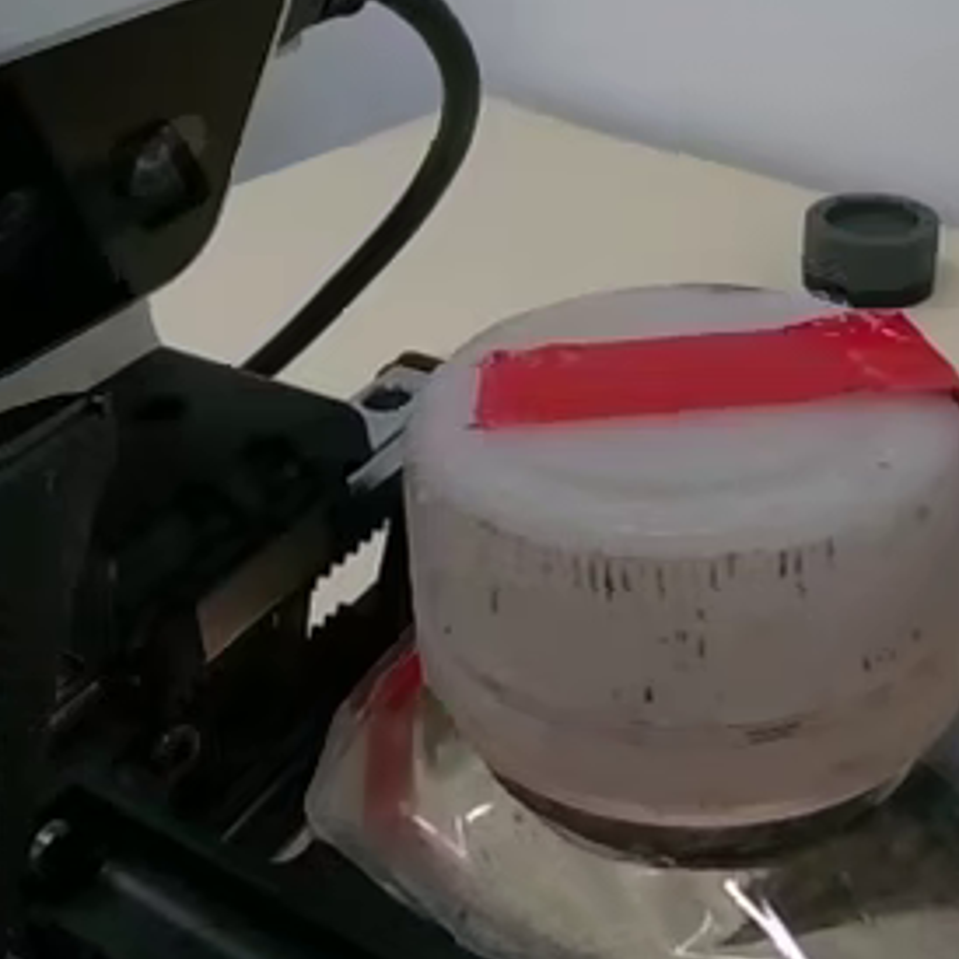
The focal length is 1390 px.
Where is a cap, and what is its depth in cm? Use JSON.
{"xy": [694, 523], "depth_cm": 8.2}
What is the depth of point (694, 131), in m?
0.73
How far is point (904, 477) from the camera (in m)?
0.09
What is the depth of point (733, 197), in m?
0.69
